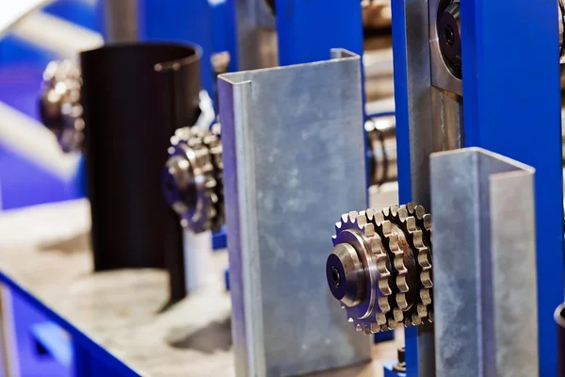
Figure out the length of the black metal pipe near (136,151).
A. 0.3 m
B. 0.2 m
A
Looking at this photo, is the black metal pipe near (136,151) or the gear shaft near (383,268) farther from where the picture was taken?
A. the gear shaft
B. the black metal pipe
B
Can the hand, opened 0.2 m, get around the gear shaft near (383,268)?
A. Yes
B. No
A
